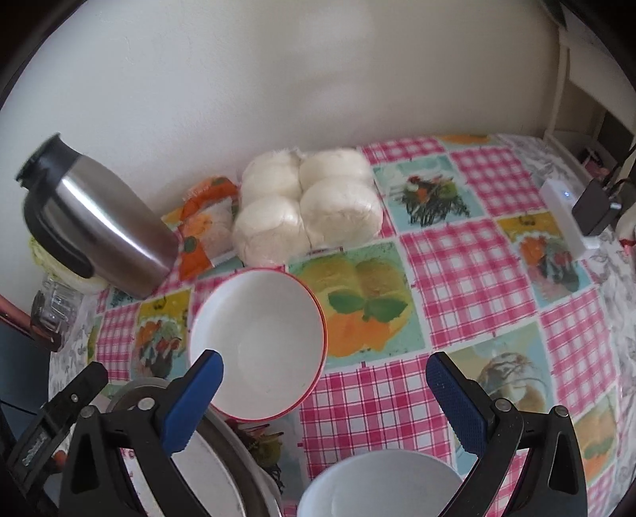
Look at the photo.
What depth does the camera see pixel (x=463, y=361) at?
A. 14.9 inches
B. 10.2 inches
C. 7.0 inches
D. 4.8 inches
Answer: C
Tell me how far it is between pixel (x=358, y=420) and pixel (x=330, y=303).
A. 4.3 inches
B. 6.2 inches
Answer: A
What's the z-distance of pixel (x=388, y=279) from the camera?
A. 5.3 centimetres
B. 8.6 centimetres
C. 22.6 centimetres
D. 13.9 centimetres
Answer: C
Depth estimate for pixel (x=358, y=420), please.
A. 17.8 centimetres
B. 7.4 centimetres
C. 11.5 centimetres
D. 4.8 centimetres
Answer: A
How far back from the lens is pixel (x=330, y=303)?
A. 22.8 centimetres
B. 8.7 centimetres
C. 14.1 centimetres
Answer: A
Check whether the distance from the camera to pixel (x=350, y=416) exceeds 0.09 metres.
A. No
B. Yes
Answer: B
